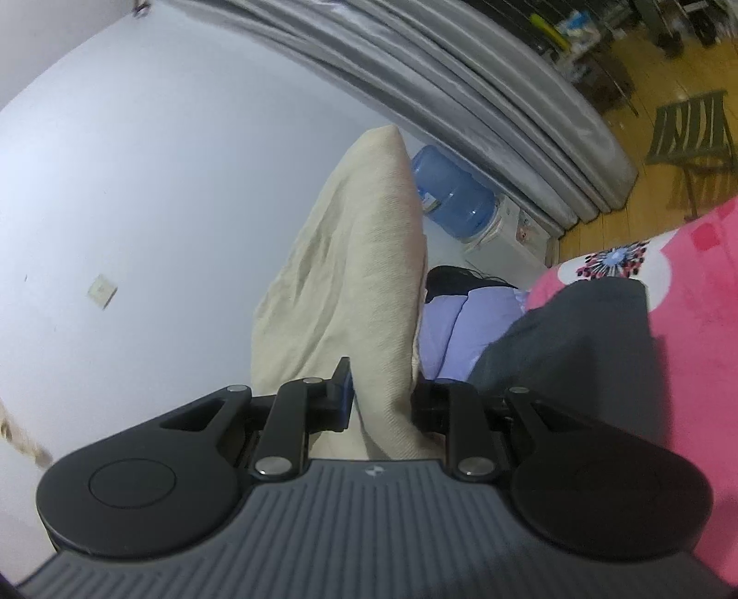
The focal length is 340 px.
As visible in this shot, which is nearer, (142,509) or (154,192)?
(142,509)

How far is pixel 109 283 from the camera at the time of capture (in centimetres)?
87.6

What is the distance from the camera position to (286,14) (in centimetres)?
104.4

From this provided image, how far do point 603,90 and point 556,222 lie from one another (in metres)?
1.041

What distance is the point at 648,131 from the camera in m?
1.155

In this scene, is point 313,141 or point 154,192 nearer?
point 154,192

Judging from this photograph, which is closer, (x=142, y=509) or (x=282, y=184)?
(x=142, y=509)

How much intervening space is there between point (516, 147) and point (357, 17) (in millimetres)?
789

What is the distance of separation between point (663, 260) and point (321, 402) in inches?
19.21

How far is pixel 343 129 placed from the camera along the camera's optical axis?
1.463 meters

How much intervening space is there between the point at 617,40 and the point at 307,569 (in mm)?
3046

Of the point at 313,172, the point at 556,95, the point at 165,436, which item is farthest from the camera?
the point at 313,172

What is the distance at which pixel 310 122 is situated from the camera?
140.3 centimetres

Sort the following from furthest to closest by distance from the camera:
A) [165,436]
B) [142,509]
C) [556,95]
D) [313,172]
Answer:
1. [313,172]
2. [556,95]
3. [165,436]
4. [142,509]

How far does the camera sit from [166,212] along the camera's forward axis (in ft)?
3.380

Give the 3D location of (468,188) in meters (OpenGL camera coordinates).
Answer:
(0.382, 0.412, -1.349)

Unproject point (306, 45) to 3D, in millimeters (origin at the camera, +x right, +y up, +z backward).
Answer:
(-285, 1006, -1150)

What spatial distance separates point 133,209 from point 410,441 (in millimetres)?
1272

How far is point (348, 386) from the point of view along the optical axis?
101 millimetres

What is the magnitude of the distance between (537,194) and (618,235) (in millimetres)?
401

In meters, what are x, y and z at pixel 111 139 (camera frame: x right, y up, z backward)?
(-1.046, 0.590, -0.973)

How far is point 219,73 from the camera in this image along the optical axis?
1.260 meters

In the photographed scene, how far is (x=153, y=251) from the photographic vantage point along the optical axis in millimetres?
974
